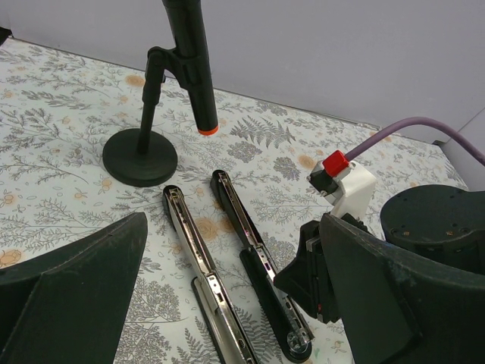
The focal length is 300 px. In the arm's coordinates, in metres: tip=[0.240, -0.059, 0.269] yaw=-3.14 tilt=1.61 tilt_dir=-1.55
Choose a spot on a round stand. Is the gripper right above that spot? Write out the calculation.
Round stand: at (137, 170)
Where the gripper would land: (156, 345)
Gap right in the picture ≈ -0.073 m
Gap up in the picture ≈ 0.228 m
Picture right, in the arm's axes = (cos(yaw), sin(yaw)) = (cos(-3.14), sin(-3.14)) = (-1.000, -0.002)
Picture up, in the arm's axes = (-sin(yaw), cos(yaw)) = (0.002, -1.000)
Move = gap right × picture right + gap up × picture up = -0.073 × (-1.000, -0.002) + 0.228 × (0.002, -1.000) = (0.073, -0.228) m
Goal = tip + move = (0.240, -0.059) + (0.073, -0.228) = (0.313, -0.287) m
Length of the move = √(0.073² + (-0.228)²) = 0.239 m
Lined up (within 0.02 m)? 0.239 ≥ 0.02, so no
